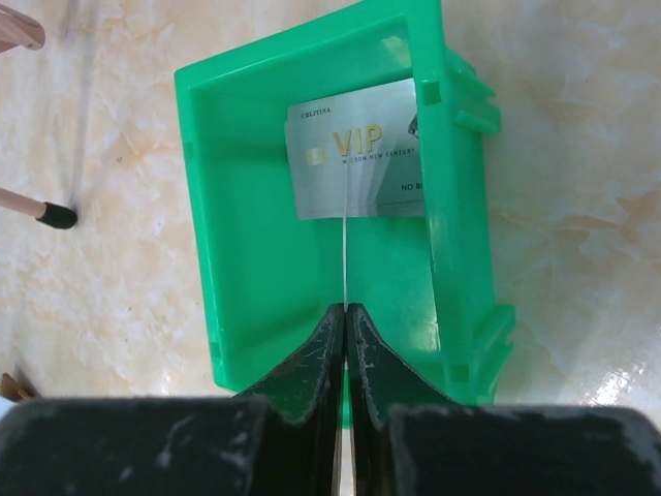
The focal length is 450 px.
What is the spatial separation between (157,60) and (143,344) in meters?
0.22

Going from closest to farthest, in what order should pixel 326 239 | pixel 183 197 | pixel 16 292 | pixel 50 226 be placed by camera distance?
1. pixel 326 239
2. pixel 183 197
3. pixel 50 226
4. pixel 16 292

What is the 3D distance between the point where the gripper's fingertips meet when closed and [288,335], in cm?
9.3

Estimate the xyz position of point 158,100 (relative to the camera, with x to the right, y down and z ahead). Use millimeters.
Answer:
(-121, -104, 323)

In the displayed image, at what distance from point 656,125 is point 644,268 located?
0.06 m

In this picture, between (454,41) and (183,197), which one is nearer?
(454,41)

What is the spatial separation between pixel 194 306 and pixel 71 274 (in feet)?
0.53

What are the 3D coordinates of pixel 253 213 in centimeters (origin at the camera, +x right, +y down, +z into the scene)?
(-3.7, -1.7, 21.8)

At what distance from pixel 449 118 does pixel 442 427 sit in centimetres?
12.1

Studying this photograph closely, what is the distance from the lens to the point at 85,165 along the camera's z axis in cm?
38.2

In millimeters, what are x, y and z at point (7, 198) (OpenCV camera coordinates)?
(-246, -37, 354)

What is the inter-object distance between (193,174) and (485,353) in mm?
140

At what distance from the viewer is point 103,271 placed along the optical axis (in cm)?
38.7

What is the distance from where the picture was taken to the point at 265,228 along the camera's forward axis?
0.738 feet

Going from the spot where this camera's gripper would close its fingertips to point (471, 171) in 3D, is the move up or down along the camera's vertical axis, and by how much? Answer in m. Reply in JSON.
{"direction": "up", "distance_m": 0.054}

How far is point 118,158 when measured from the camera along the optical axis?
0.36 m

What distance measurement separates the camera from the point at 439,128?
0.447 ft

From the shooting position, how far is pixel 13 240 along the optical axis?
1.532 feet

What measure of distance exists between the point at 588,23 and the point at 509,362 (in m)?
0.15

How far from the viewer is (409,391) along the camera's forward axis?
78mm

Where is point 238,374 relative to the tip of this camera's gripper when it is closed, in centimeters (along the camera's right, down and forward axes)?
(-4.7, 3.6, 5.7)

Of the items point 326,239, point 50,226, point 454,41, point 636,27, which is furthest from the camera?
point 50,226

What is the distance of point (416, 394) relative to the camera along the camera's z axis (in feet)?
0.25

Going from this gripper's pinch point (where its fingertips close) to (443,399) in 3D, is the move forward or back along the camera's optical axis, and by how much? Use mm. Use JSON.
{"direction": "back", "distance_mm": 75}

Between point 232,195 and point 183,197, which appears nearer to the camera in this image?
point 232,195

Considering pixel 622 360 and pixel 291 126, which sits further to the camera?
pixel 291 126

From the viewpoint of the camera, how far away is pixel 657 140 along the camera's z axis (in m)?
0.17
